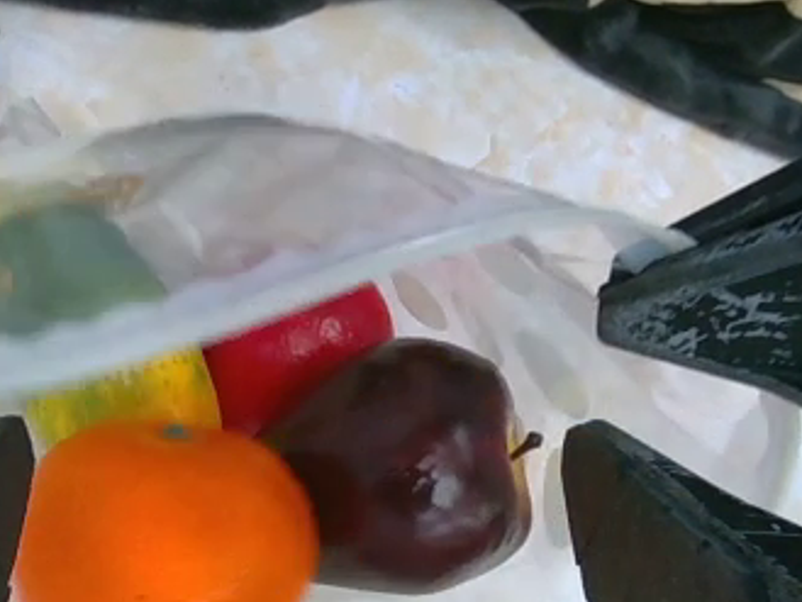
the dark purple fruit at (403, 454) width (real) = 6 centimeters
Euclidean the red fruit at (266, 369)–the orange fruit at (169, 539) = 9 centimeters
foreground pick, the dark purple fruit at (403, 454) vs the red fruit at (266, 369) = the dark purple fruit
